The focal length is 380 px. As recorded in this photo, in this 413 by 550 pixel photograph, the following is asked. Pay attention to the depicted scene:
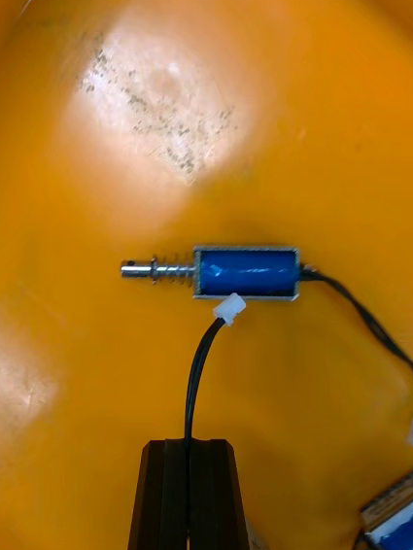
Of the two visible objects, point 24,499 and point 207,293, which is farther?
point 24,499

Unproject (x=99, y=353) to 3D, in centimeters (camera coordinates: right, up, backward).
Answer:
(-3.6, -2.6, -12.8)

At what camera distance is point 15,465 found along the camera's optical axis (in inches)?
5.33

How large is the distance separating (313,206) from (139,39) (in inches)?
2.87

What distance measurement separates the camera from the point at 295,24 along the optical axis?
0.364ft

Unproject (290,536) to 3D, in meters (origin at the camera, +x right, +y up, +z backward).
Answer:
(0.030, -0.093, -0.137)

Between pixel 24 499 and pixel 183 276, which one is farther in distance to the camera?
pixel 24 499

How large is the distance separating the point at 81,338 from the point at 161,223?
0.156 feet

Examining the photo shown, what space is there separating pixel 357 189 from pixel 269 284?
0.041m

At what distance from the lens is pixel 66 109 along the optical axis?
11.6 centimetres

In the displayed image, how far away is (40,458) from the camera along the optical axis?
0.135m

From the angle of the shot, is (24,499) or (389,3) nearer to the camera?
(389,3)

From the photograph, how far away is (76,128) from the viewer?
11.6cm

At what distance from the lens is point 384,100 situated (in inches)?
4.47

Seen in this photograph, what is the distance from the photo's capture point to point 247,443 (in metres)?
0.132

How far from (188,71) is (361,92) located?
0.170ft

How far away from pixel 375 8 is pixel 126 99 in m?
0.076

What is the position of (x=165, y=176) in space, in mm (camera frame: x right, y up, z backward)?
(-13, 31, -118)

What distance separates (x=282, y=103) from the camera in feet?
0.375

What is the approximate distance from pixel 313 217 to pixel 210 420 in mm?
75

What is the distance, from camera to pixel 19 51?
11.3cm
